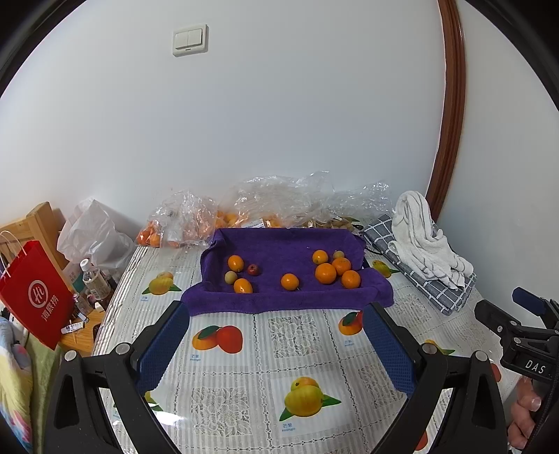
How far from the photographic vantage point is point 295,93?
447 mm

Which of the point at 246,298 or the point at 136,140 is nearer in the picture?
the point at 246,298

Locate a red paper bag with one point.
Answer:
[33, 297]

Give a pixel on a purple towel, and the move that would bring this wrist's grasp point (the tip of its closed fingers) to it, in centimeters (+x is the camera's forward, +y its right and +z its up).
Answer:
(280, 244), offset (38.3, 0.9, 2.8)

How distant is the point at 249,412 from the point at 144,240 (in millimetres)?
465

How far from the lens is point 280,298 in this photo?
0.35 metres

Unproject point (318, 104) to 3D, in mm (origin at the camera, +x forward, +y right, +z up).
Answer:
(467, 111, 359)

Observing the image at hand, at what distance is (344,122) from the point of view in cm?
49.9

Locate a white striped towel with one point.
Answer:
[423, 241]

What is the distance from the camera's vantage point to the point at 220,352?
0.29 meters

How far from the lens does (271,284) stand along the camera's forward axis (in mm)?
412

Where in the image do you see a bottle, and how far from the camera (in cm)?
[94, 278], 39.2 cm

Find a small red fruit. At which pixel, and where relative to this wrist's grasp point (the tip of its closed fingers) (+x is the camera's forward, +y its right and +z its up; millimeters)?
[252, 269], offset (288, -46, -19)

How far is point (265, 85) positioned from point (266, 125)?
0.11 meters

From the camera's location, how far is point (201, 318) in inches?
13.45

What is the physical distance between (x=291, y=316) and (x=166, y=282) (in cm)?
26.4

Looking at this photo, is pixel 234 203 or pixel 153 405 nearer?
pixel 153 405

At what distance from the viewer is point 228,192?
56.1cm

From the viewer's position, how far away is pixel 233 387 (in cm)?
25.0

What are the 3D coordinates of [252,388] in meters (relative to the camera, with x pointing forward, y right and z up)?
(0.250, -0.033, -0.205)

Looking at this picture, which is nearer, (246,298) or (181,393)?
(181,393)

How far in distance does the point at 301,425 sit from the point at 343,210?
18.06 inches

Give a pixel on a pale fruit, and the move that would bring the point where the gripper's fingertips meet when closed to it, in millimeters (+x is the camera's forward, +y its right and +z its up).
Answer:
(230, 278), offset (268, -87, -34)
